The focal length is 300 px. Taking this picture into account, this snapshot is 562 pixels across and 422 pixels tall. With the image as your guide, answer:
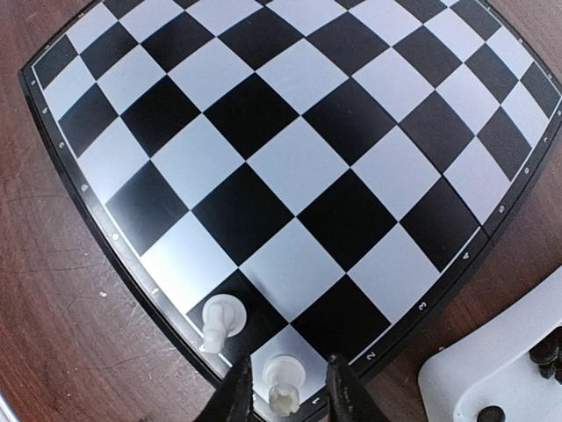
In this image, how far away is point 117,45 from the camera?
0.133 metres

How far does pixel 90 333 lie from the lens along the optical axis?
5.15 inches

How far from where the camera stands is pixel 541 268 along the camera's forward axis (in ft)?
0.443

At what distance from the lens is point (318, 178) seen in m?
0.124

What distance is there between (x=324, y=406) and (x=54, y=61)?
24.6 centimetres

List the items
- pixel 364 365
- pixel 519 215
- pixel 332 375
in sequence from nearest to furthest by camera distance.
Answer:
pixel 332 375 → pixel 364 365 → pixel 519 215

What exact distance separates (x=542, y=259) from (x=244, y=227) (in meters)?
0.179

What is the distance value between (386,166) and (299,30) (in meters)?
0.082

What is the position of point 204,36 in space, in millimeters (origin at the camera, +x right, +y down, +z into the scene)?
(-42, -89, 133)

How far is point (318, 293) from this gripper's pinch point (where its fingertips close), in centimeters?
3.5

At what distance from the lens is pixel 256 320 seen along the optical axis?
117 millimetres

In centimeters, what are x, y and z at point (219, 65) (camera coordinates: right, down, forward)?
(-3.2, -6.9, 13.0)

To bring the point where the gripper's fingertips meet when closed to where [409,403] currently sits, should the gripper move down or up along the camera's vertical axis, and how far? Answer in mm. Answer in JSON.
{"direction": "down", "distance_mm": 50}

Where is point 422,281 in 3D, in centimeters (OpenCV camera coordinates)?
(6.1, 3.2, 11.9)

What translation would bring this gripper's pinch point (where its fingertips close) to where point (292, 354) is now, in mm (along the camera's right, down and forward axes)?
(2, 7, 24)

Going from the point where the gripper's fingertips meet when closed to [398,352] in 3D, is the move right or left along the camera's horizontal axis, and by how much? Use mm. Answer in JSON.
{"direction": "right", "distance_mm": 49}

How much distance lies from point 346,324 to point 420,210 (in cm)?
5.9

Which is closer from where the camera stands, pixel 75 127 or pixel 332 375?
pixel 332 375

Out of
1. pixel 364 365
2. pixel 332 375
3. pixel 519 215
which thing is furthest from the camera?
pixel 519 215

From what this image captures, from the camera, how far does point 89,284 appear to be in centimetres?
13.4

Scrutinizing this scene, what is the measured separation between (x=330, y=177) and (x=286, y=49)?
6.7 cm

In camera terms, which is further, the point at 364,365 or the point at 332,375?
the point at 364,365

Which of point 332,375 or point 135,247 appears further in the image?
point 135,247

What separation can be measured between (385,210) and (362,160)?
0.94 inches

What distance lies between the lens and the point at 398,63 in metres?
0.131

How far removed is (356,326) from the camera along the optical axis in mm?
117

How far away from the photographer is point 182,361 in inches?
5.11
